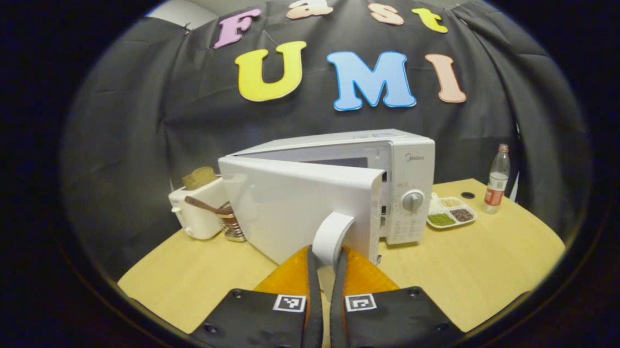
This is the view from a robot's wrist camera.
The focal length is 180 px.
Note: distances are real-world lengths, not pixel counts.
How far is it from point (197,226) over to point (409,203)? 562 mm
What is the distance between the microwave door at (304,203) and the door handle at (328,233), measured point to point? 53 mm
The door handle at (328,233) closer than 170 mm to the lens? Yes
